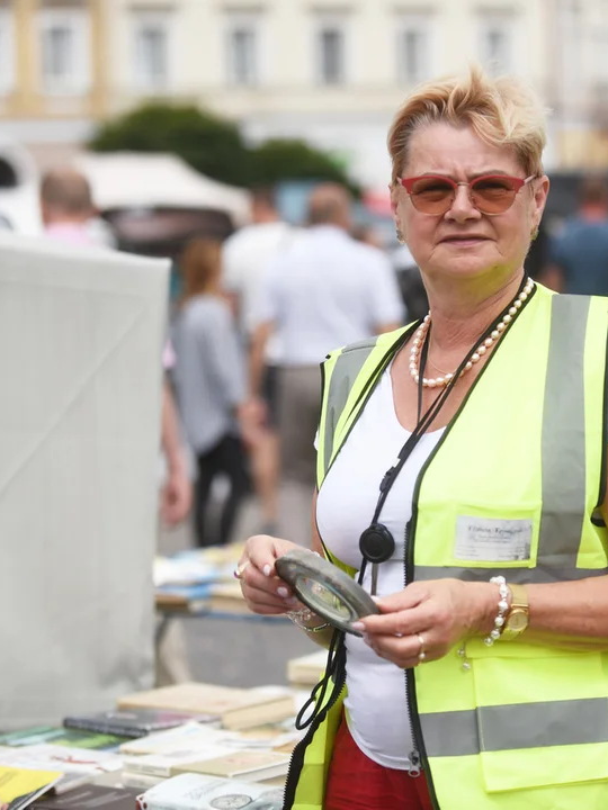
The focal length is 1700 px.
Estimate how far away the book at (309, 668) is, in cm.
456.6
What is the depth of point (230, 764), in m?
3.578
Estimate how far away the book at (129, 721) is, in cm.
412.9
